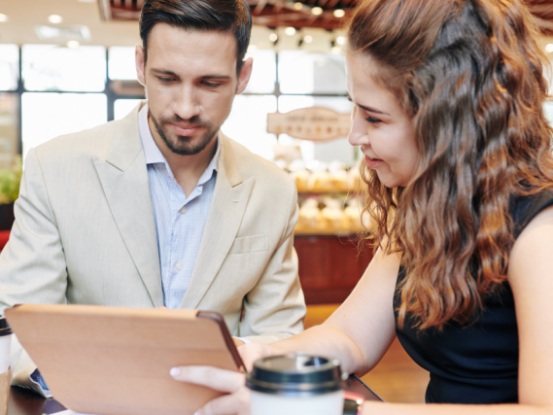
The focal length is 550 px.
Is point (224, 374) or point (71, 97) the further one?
point (71, 97)

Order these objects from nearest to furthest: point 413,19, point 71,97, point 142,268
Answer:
point 413,19 < point 142,268 < point 71,97

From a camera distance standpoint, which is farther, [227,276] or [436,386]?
[227,276]

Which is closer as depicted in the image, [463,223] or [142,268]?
[463,223]

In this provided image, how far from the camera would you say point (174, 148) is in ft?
5.08

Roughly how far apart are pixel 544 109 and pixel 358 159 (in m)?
8.17

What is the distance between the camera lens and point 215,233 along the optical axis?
161 cm

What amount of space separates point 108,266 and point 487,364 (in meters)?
1.00

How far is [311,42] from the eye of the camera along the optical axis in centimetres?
879

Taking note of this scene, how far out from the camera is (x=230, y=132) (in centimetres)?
900

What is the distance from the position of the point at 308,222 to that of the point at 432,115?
4665mm

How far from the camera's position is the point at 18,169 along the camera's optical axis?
522 centimetres

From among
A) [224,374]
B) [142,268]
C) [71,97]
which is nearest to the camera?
[224,374]

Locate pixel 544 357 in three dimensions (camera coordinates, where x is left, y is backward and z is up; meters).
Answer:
(-0.40, -0.82, -0.22)

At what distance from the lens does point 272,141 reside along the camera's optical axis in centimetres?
912

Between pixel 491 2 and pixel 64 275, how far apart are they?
1.25 metres

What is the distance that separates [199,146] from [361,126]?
23.5 inches

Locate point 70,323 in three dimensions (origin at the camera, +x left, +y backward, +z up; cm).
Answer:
(27, -73, -15)

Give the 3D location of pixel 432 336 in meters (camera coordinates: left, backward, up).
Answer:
(-0.31, -1.09, -0.26)

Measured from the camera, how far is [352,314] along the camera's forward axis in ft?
4.40

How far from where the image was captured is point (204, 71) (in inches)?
58.8

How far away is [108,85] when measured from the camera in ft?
29.3

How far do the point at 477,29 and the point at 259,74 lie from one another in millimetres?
8465
